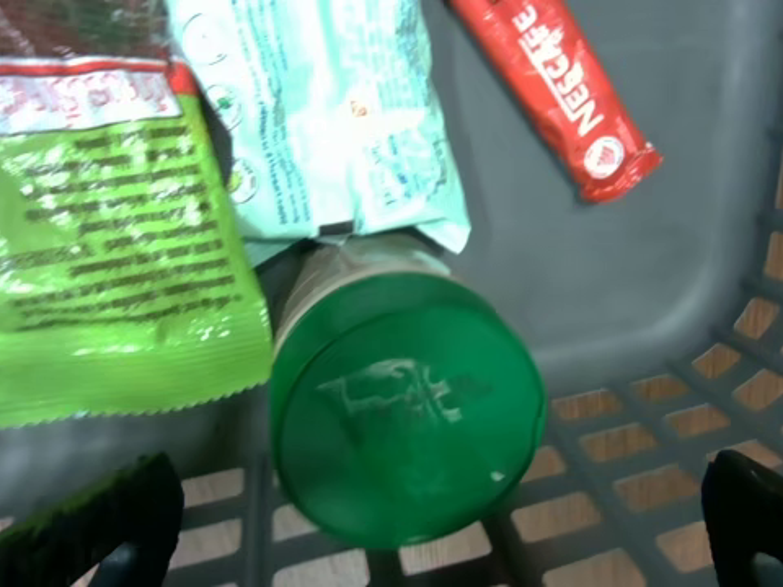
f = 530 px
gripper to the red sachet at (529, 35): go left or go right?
right
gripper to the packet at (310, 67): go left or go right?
left
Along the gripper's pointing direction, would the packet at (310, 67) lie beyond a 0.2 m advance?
no
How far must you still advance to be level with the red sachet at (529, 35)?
~125 mm
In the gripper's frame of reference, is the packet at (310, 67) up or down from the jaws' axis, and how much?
65 mm up
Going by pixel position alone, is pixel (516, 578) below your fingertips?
yes
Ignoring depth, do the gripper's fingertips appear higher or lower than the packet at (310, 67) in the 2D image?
lower
